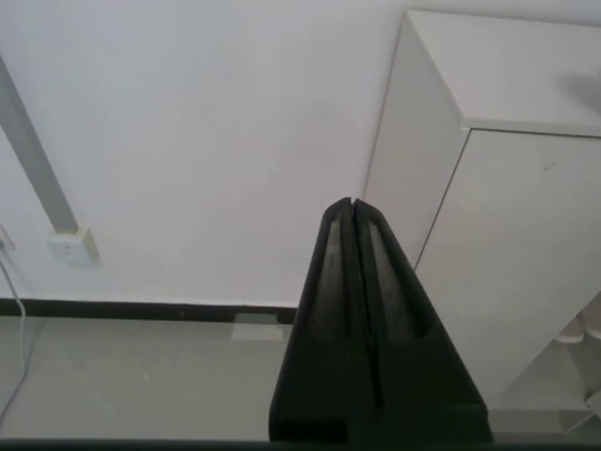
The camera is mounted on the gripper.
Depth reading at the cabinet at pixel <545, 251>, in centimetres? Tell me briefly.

33.0 cm.

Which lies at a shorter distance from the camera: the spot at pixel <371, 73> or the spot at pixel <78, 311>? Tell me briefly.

The closer one is the spot at pixel <371, 73>.

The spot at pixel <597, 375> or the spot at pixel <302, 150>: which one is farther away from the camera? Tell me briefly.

That would be the spot at pixel <597, 375>.

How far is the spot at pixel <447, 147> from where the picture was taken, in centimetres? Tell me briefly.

Roughly 27.0 cm from the viewpoint.

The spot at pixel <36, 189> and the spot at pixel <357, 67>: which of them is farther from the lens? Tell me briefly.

The farther one is the spot at pixel <36, 189>.

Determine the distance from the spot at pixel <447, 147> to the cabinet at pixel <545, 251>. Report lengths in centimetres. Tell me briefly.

I'd say 14.2 cm.

